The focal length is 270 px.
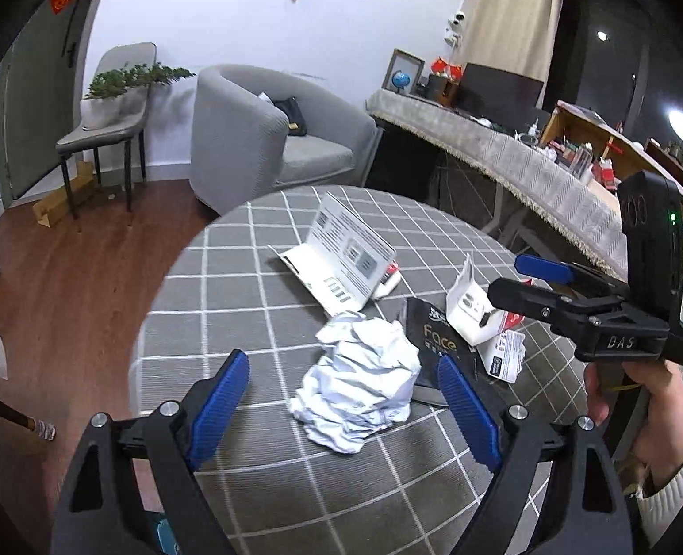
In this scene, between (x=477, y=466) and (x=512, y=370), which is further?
(x=512, y=370)

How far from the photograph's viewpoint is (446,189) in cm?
153.8

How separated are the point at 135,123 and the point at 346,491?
4.152 feet

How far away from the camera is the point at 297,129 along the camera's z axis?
1114mm

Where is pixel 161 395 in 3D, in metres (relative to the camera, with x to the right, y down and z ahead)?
(-0.091, 0.059, 0.106)

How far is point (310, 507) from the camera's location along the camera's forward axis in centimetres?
8.9

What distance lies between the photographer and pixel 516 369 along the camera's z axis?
0.173 m

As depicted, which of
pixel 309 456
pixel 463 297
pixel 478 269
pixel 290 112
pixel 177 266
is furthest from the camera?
pixel 290 112

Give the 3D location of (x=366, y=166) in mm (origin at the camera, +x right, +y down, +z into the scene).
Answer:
(142, -633, 1452)

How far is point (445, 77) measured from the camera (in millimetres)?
1254

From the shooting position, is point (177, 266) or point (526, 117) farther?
point (526, 117)

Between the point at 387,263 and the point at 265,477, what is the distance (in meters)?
0.138

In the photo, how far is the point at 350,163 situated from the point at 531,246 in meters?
0.887

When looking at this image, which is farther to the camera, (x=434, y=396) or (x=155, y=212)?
(x=155, y=212)

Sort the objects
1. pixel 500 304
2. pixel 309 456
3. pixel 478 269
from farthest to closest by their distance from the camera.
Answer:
pixel 478 269 → pixel 500 304 → pixel 309 456

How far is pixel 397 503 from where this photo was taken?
97 millimetres

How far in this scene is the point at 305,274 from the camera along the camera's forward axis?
0.201 m

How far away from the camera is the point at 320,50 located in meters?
1.085

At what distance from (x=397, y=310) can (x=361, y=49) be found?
163.1cm

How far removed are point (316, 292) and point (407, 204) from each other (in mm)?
244

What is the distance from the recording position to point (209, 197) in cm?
93.4

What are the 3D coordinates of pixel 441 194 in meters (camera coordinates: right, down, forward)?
(0.626, -0.524, 1.575)

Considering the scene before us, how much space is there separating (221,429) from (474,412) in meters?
0.087
